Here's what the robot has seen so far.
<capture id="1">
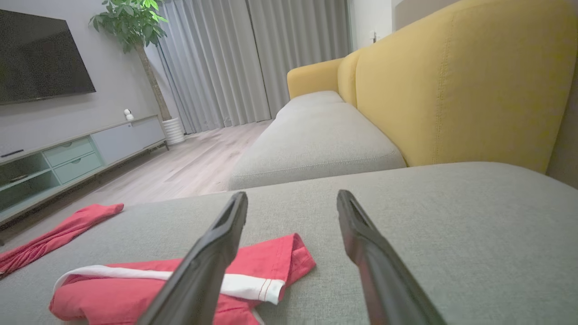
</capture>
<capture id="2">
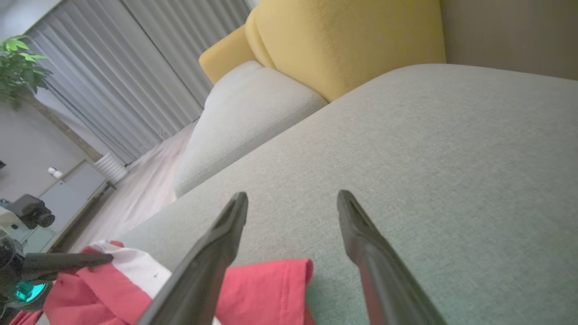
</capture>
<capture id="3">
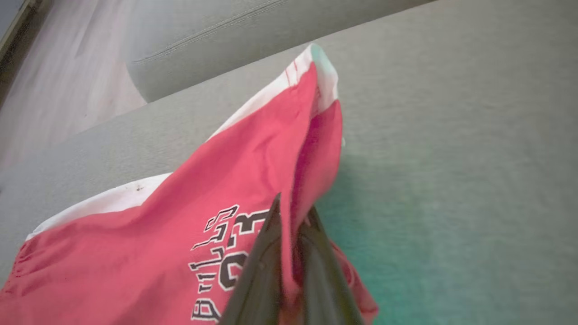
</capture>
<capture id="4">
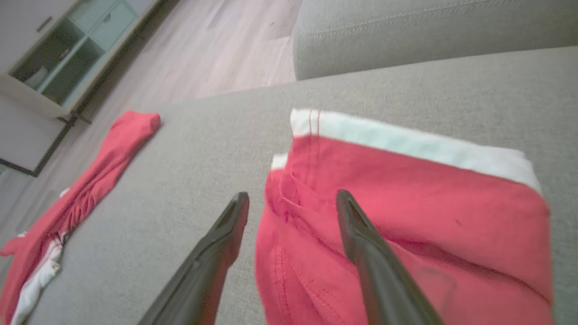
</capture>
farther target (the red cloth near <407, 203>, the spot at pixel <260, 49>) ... the spot at pixel <260, 49>
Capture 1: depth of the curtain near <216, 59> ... 3.5 meters
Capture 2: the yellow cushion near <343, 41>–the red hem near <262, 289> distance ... 0.6 meters
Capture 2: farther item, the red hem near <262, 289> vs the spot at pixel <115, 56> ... the spot at pixel <115, 56>
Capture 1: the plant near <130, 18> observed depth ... 2.6 meters
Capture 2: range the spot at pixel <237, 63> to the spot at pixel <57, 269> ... 2.8 meters
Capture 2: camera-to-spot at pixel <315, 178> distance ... 0.3 meters
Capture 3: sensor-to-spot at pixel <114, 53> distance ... 1.2 meters
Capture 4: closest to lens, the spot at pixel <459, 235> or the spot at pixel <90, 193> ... the spot at pixel <459, 235>
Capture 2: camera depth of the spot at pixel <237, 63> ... 2.6 meters
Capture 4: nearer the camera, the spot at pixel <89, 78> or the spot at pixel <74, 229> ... the spot at pixel <74, 229>
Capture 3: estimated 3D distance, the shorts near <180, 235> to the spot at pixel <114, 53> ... 1.5 meters
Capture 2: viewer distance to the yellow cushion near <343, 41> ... 0.5 meters
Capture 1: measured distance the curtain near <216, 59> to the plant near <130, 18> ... 1.2 meters
